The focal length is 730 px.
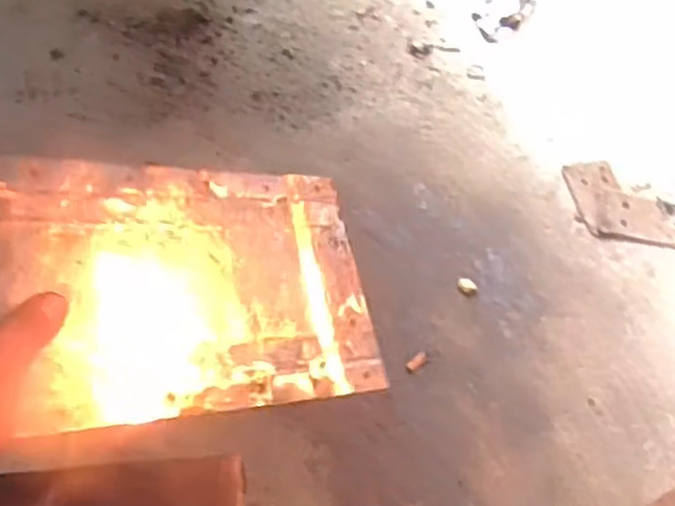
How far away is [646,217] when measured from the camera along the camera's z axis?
3.679 ft

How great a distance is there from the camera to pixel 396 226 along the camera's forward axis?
1.109m

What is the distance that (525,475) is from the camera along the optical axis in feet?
3.021

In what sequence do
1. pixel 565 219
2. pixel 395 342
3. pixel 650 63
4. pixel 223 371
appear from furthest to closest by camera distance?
pixel 650 63 > pixel 565 219 > pixel 395 342 > pixel 223 371

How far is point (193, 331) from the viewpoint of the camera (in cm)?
44.3

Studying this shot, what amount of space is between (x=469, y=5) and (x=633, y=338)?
2.284ft

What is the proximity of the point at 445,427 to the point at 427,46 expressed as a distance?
2.312 ft

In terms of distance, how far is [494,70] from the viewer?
1.276m

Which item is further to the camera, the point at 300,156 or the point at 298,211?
the point at 300,156

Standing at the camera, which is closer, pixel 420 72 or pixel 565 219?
pixel 565 219

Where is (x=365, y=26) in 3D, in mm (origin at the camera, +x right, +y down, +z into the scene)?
(51, -417, 1346)

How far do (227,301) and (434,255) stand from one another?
66.0 cm

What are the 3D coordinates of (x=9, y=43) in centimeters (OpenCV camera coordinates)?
(-60.6, -38.8, 132.5)

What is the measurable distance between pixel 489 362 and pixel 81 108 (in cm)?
80.6

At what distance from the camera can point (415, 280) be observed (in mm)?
1062

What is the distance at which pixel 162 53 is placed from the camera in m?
1.310

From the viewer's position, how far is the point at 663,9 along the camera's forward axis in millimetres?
1339

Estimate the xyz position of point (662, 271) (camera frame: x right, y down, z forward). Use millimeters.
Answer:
(467, 27, 1074)

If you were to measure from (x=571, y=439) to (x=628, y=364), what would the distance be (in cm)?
14.4

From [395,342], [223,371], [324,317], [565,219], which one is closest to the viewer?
[223,371]

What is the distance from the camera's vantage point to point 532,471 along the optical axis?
0.922 meters

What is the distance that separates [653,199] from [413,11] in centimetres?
55.3
